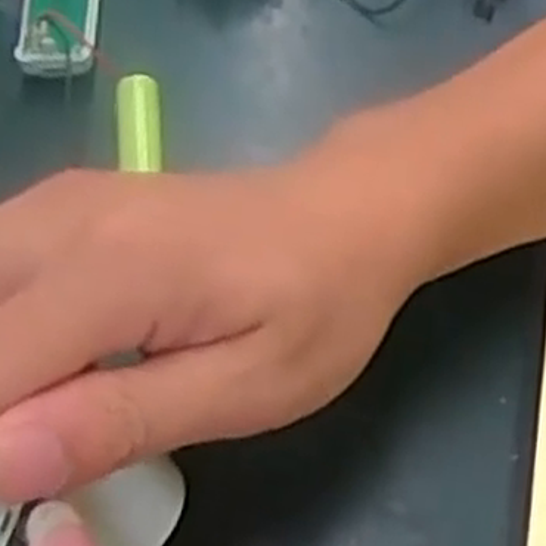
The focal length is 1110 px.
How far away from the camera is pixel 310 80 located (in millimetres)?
393

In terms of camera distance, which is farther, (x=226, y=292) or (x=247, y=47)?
(x=247, y=47)

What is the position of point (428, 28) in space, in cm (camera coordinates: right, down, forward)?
(5.6, -8.8, 39.9)

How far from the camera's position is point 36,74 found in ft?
1.264

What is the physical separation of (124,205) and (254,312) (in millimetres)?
38

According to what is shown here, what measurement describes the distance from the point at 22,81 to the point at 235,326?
0.589 feet

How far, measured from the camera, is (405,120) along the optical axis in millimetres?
303

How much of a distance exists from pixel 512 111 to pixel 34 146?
165mm

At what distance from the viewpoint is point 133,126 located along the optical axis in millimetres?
375

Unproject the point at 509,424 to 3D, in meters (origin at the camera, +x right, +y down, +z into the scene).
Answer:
(0.071, 0.045, 0.326)

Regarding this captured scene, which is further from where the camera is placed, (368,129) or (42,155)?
(42,155)

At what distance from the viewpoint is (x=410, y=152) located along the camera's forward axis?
0.292 meters

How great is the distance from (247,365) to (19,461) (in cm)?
5.2

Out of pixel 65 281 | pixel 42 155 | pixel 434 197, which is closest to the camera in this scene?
pixel 65 281

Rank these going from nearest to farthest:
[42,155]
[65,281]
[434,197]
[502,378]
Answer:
[65,281] < [434,197] < [502,378] < [42,155]

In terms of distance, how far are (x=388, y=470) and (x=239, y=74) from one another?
155 mm

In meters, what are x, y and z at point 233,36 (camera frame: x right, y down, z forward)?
(-0.014, -0.085, 0.402)

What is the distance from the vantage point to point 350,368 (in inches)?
10.47

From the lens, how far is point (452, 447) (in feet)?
1.055

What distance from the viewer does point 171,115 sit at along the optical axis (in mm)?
385

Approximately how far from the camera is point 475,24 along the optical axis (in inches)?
15.73

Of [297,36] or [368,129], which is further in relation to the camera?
[297,36]

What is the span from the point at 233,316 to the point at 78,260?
0.114ft
